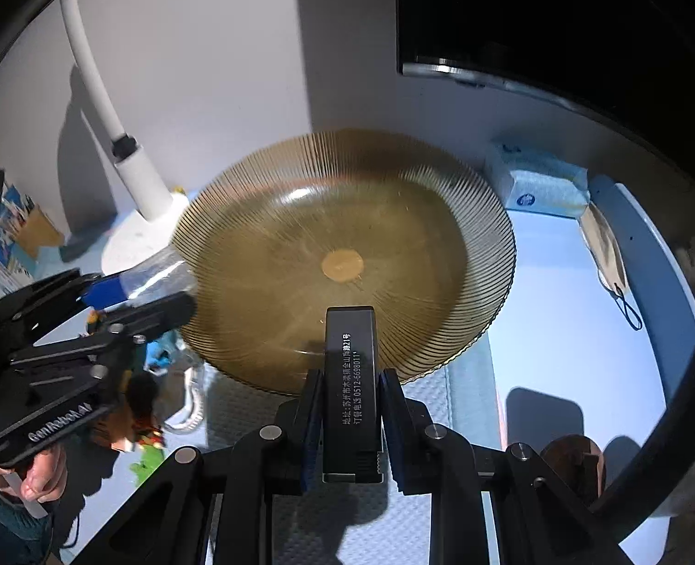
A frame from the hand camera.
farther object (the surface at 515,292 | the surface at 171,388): surface at 515,292
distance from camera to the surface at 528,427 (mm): 169
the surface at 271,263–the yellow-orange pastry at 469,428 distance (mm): Not found
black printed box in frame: Yes
